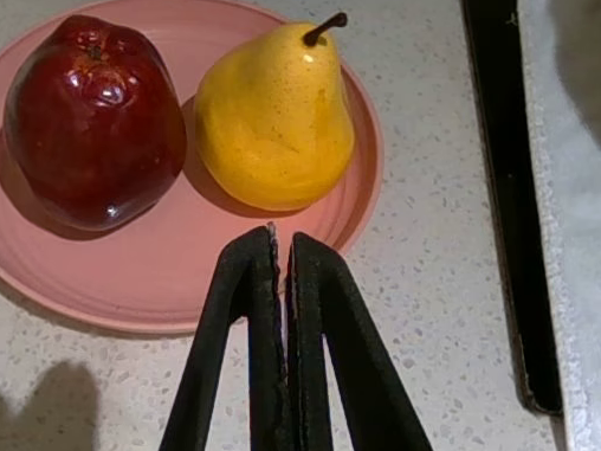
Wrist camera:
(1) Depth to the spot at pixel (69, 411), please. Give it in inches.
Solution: Depth: 11.9 in.
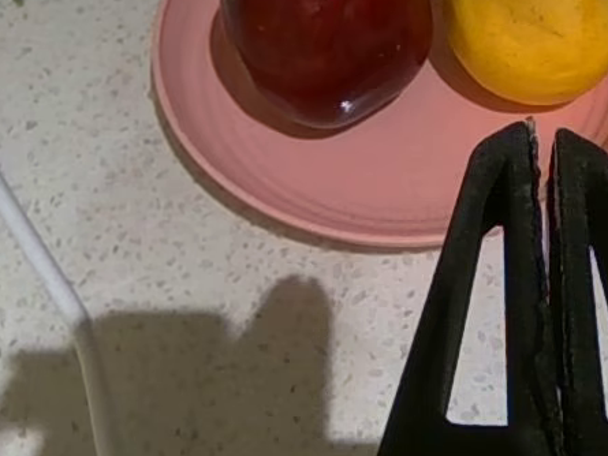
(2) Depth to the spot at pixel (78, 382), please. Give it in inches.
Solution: Depth: 12.8 in.
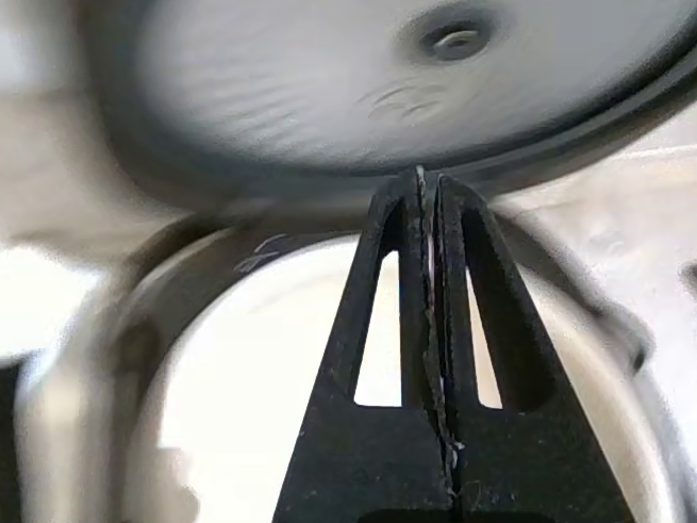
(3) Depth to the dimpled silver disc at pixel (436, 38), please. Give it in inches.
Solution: Depth: 10.0 in.
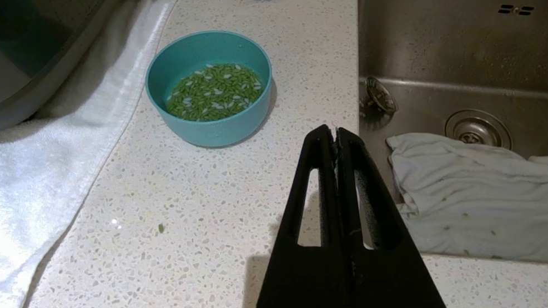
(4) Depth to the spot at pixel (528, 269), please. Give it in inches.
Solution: Depth: 11.1 in.
